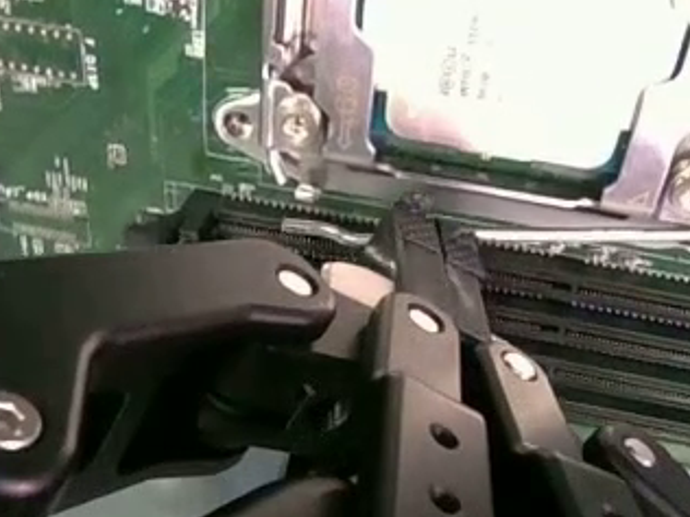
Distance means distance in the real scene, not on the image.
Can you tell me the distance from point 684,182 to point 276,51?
0.07 m

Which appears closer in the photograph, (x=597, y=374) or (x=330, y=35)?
(x=330, y=35)

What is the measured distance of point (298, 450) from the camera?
108mm

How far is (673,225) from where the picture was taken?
154 millimetres

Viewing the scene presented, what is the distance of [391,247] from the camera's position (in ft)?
0.46

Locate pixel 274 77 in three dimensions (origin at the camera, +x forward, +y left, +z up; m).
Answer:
(0.151, 0.012, 0.031)

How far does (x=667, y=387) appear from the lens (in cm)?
17.4

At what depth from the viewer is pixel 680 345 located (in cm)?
16.7

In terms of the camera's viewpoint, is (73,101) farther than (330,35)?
Yes

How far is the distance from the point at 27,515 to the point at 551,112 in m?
0.10

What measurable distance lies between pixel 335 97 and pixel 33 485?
0.10 m

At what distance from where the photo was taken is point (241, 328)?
10.0cm

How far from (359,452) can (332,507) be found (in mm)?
12

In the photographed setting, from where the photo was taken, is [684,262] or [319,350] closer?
[319,350]

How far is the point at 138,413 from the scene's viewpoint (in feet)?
0.32

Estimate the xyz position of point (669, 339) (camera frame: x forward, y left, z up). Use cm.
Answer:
(16.7, -6.3, -1.6)

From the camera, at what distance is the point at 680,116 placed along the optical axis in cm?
13.9

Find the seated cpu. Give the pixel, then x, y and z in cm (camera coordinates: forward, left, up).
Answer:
(527, 18), at (13.4, -2.8, 3.6)
